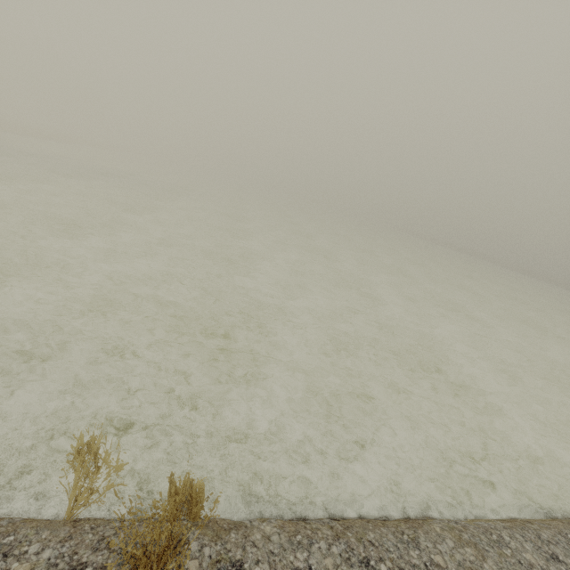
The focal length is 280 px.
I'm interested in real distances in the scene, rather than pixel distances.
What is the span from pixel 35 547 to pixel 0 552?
0.57 ft

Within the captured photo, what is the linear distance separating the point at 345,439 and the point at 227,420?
1.99m

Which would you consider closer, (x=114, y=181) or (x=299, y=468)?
(x=299, y=468)

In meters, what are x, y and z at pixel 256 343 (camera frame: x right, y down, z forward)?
(-0.67, 1.39, 6.77)

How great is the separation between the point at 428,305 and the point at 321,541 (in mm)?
13989

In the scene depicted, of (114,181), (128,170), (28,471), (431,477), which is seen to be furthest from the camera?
(128,170)

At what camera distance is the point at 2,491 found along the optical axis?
2.83 m

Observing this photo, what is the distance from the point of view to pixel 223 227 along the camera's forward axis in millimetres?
17281

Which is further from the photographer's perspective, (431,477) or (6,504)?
(431,477)

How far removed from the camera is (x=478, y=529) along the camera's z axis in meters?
2.82

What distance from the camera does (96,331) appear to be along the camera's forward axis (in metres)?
5.59

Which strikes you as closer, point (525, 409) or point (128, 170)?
point (525, 409)

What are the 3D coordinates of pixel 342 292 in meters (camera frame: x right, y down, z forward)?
(2.49, 0.33, 12.35)

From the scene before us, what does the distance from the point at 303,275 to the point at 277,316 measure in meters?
5.01

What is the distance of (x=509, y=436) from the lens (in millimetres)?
6090

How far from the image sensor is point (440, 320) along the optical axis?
1253cm

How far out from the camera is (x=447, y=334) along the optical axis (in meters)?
11.1

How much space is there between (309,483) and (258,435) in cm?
96

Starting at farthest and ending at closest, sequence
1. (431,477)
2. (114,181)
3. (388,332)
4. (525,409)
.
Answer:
(114,181), (388,332), (525,409), (431,477)

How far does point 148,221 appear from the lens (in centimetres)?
1392

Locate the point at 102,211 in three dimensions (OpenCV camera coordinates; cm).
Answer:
(-843, -340, 1319)
